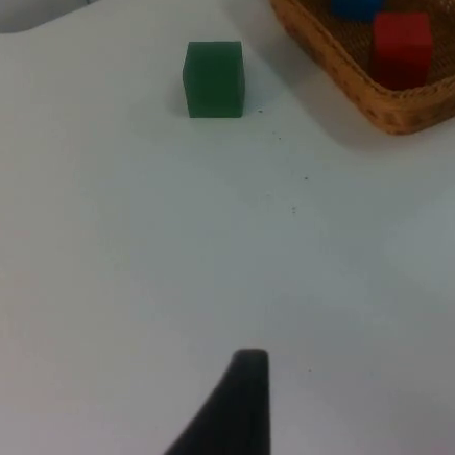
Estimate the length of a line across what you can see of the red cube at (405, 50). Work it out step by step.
True span ≈ 5.1 cm
Edges: (372, 49), (431, 51)
Span in the image = √((431 - 372)² + (51 - 49)²) = 59 px
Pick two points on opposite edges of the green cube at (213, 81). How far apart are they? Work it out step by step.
True span ≈ 6.7 cm
Edges: (213, 42), (213, 117)
Span in the image = 117 - 42 = 75 px
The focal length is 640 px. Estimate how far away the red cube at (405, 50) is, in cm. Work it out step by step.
Depth = focal length × true span / span in the image = 640 × 5.1 / 59 = 55.3 cm
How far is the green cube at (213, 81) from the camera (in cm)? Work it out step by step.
Depth = focal length × true span / span in the image = 640 × 6.7 / 75 = 57.2 cm
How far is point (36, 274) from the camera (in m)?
0.48
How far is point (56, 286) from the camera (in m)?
0.48
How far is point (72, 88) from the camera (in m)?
0.63
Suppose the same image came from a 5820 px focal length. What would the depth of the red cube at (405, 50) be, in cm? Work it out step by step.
Depth = focal length × true span / span in the image = 5820 × 5.1 / 59 = 503.1 cm
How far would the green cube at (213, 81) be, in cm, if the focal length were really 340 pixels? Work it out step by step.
Depth = focal length × true span / span in the image = 340 × 6.7 / 75 = 30.4 cm
